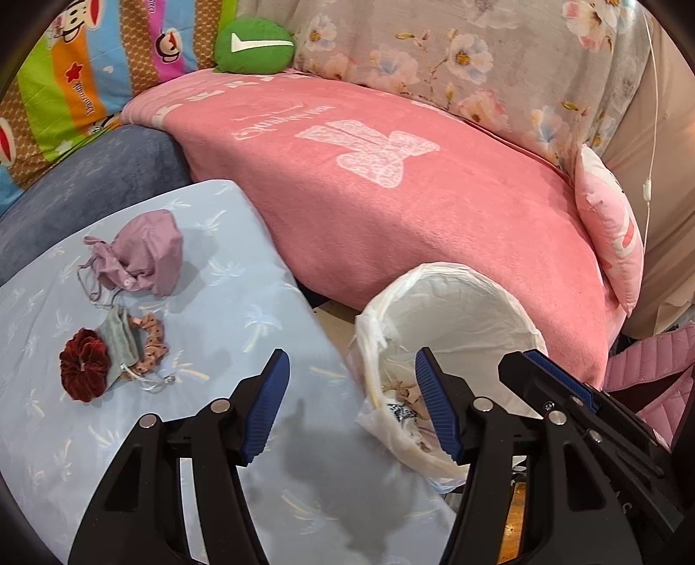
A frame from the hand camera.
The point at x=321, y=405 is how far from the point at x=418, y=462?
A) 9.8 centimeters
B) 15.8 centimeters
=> A) 9.8 centimeters
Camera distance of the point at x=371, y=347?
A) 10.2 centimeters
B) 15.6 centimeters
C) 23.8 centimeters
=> C) 23.8 centimeters
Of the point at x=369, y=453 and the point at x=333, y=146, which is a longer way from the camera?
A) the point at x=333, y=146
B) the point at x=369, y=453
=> A) the point at x=333, y=146
